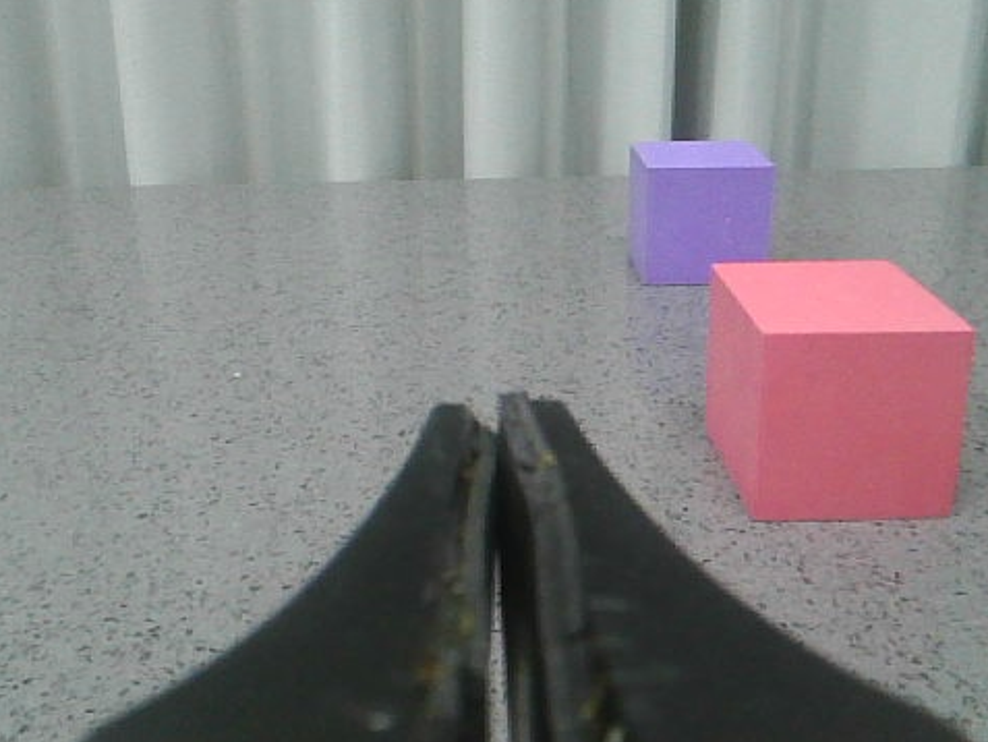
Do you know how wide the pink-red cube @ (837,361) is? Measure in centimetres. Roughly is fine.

~8 centimetres

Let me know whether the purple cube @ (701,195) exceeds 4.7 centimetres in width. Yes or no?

Yes

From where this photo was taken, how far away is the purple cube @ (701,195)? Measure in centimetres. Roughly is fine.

~48 centimetres

